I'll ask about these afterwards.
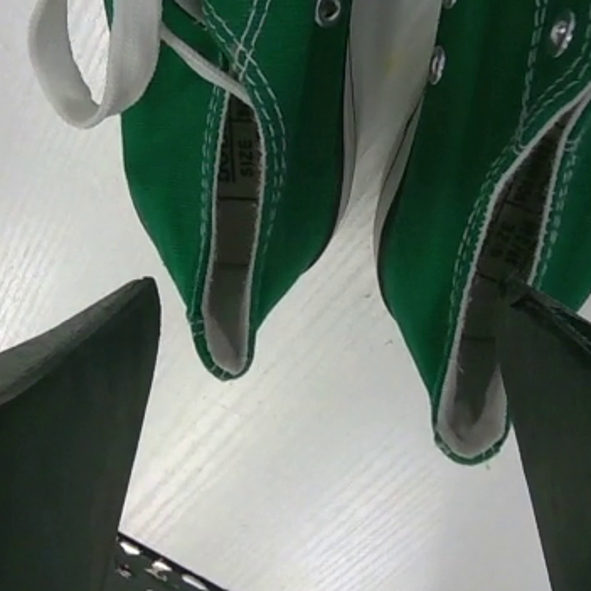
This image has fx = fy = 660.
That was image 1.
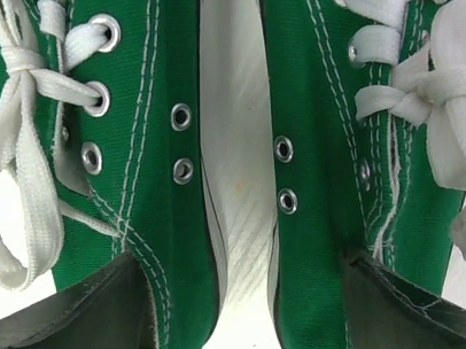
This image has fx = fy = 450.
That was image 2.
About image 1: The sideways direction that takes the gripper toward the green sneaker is right.
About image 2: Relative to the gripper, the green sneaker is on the left.
